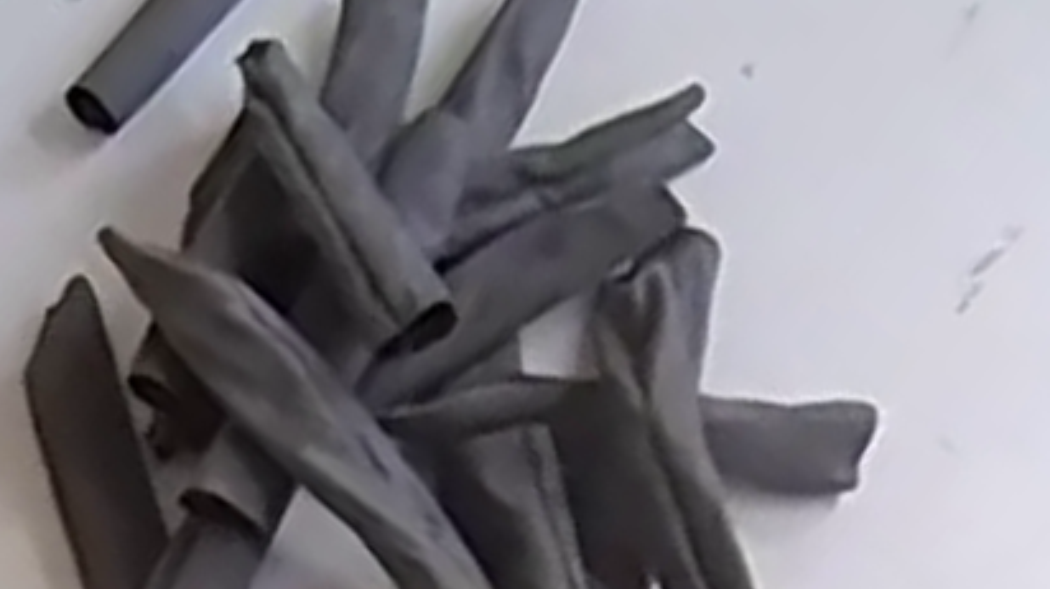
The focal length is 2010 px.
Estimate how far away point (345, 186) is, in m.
0.74
